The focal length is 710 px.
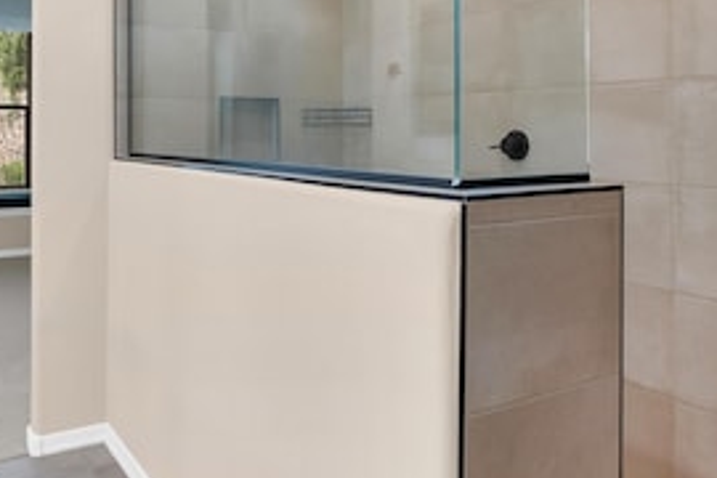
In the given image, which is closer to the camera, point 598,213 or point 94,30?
point 598,213

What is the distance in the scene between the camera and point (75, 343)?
9.35ft

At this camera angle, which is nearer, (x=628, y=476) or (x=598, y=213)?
(x=598, y=213)

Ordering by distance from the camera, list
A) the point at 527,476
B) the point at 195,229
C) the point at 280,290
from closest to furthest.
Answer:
the point at 527,476 < the point at 280,290 < the point at 195,229

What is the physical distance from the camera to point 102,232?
9.30 feet

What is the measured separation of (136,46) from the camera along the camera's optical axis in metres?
2.74

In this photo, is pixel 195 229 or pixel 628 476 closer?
pixel 195 229

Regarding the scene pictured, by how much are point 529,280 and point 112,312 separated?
2.02 metres

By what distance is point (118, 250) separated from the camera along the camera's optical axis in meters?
2.71

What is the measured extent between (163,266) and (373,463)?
115 cm

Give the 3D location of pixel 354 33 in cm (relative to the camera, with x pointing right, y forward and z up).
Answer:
(-2, 206, 62)

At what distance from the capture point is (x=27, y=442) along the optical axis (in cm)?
288

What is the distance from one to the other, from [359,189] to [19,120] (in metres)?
6.84

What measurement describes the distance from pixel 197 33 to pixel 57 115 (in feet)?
2.18

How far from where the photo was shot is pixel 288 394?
1669mm

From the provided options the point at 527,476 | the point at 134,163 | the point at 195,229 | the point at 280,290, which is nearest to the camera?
the point at 527,476

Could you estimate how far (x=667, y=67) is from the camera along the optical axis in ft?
7.65

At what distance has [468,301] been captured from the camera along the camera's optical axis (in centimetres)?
119

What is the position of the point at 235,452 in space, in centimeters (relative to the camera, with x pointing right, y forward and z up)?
(-33, 193, -54)

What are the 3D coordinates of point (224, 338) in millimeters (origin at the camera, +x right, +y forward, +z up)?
(-366, 1952, -254)

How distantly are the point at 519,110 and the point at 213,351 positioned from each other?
3.61 feet

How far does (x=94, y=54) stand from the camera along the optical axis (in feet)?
8.88

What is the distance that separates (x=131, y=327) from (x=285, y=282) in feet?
3.97
